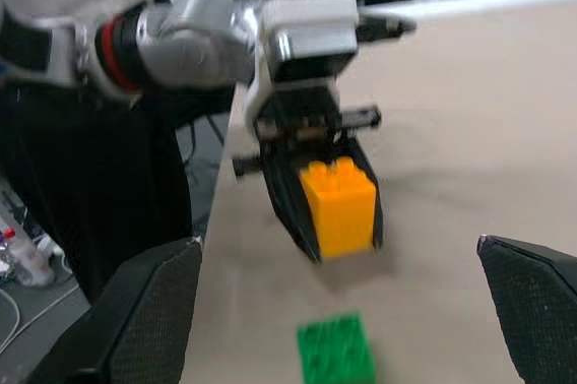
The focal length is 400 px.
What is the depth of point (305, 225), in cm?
21.6
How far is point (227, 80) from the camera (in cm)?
29.7
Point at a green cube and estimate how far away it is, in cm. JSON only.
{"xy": [338, 363], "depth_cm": 15.8}
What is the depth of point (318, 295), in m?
0.232
